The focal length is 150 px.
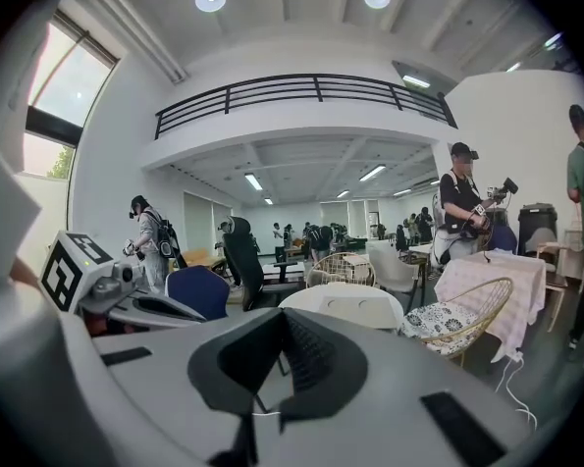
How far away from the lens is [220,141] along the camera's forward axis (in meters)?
1.807

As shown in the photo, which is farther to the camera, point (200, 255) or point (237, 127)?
point (200, 255)

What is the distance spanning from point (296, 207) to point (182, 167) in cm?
388.0

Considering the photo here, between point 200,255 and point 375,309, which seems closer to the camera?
point 375,309

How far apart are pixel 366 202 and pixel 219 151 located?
506.5 cm

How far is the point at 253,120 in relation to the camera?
1.755 metres

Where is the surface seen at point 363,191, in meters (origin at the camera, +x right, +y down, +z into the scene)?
(2.678, -1.563, 5.169)

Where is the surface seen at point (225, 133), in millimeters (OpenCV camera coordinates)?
(-933, -1423, 1769)

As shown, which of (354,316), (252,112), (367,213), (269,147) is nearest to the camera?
(354,316)

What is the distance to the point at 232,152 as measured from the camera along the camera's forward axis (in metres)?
2.578

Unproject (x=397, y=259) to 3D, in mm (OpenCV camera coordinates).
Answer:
(803, 194, 995)

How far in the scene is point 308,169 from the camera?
3843mm

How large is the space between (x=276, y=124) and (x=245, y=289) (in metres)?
2.062

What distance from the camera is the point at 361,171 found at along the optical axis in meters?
4.058

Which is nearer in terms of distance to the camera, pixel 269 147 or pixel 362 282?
pixel 362 282

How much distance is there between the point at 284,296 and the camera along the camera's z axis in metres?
0.914

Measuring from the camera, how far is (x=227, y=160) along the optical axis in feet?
9.334

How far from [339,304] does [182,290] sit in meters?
0.799

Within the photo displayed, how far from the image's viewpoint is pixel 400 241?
4064 millimetres

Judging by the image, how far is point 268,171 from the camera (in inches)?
146.73

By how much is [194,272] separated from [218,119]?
221.1 cm

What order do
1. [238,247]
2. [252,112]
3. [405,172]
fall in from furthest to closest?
[405,172] > [252,112] > [238,247]

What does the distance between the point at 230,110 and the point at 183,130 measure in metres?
0.835
